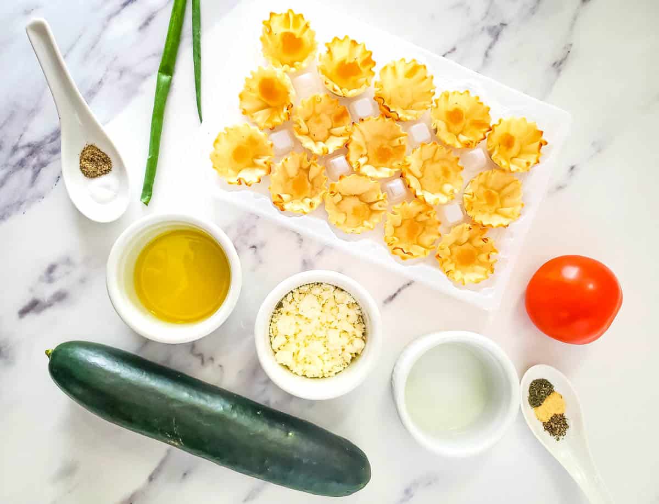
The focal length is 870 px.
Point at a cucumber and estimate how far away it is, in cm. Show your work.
Position in the image: (207, 420)
Edge pixels: (46, 352), (368, 481)
Apparent span = √((368 − 46)² + (481 − 352)²) = 347 px
Physical span ≈ 22.9 cm
Distance = focal length × physical span / apparent span = 870 × 22.9 / 347 = 57.4 cm
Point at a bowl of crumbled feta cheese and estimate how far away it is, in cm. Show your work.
Position in the image: (317, 334)
Edge pixels: (294, 395), (342, 274)
Apparent span = √((342 − 294)² + (395 − 274)²) = 130 px
Physical span ≈ 8.8 cm
Distance = focal length × physical span / apparent span = 870 × 8.8 / 130 = 58.9 cm
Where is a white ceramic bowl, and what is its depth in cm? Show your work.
Position in the image: (126, 283)
Edge pixels: (121, 233), (213, 329)
Apparent span = √((213 − 121)² + (329 − 233)²) = 133 px
Physical span ≈ 8.7 cm
Distance = focal length × physical span / apparent span = 870 × 8.7 / 133 = 56.9 cm
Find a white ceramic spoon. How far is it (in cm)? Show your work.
Position in the image: (78, 135)
Edge pixels: (37, 18), (112, 220)
Apparent span = √((112 − 37)² + (220 − 18)²) = 215 px
Physical span ≈ 14.9 cm
Distance = focal length × physical span / apparent span = 870 × 14.9 / 215 = 60.3 cm
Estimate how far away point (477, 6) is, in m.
0.62
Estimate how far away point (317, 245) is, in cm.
61.9
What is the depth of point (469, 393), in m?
0.62
